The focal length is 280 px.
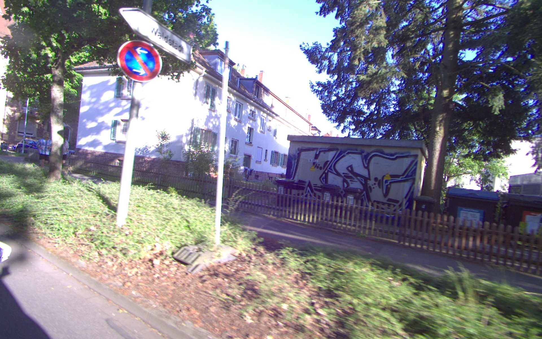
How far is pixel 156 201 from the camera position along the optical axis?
551cm

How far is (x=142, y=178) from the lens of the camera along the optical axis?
37.8 ft

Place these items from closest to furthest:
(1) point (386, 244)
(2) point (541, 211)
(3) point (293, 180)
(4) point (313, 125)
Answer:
(1) point (386, 244) < (2) point (541, 211) < (3) point (293, 180) < (4) point (313, 125)

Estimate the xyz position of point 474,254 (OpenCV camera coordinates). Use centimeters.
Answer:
(459, 169, 633)

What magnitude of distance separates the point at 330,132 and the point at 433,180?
48.8 m

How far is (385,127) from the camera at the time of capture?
54.0 ft

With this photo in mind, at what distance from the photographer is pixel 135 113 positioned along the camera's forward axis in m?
18.1

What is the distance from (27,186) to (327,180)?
8.64 meters

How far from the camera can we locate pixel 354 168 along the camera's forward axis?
32.7 ft

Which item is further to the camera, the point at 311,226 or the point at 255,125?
the point at 255,125

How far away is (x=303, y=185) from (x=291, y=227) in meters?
3.99

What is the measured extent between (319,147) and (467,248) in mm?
5612

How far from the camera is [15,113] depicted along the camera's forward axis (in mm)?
33914

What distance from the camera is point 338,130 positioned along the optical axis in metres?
18.5

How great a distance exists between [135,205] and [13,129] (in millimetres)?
41411

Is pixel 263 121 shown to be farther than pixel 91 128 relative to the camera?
Yes

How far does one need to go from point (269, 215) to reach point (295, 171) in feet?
10.6

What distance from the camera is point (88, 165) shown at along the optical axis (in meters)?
13.9

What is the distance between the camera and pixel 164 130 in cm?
1554

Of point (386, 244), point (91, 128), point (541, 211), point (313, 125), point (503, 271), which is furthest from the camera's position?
point (313, 125)

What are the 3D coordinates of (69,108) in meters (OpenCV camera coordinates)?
(-18.86, -6.15, 25.84)

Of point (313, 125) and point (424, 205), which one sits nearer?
point (424, 205)

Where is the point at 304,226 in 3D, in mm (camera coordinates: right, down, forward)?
(862, 1267, 7493)
